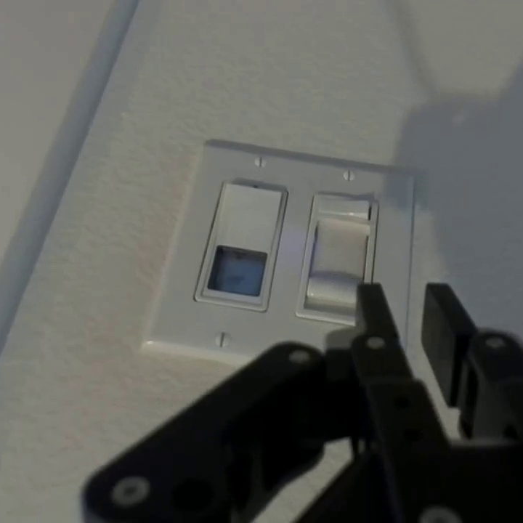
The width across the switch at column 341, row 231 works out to 3.1 cm.
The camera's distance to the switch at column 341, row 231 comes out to 25.8 cm.
